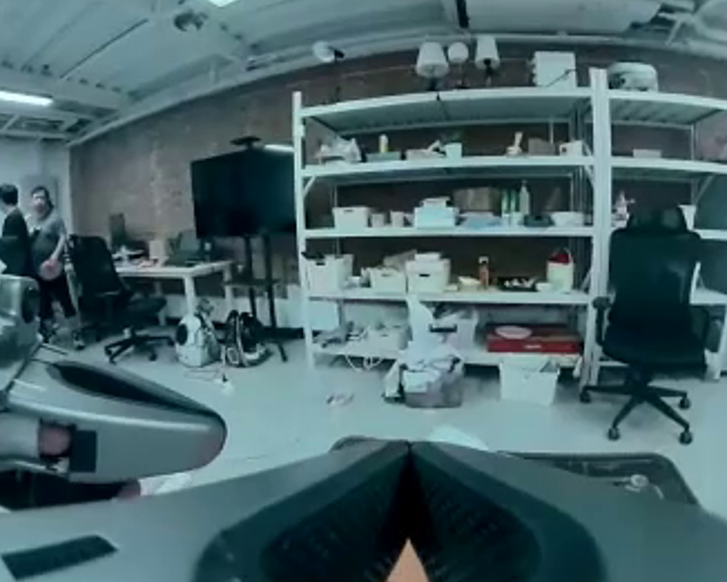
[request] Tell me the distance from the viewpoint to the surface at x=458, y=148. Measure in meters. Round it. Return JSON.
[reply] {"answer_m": 2.0}
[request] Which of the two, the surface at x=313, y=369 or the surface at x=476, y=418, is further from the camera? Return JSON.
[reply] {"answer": "surface at x=313, y=369"}
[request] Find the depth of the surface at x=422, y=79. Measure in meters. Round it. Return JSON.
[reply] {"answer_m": 2.5}
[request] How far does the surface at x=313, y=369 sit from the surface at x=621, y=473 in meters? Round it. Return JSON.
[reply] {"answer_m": 2.3}
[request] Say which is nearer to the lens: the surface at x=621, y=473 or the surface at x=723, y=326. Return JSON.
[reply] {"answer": "surface at x=621, y=473"}
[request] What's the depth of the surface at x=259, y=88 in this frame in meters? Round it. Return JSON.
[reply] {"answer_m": 3.0}
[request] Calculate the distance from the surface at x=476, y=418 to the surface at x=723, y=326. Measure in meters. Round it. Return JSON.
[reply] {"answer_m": 1.8}
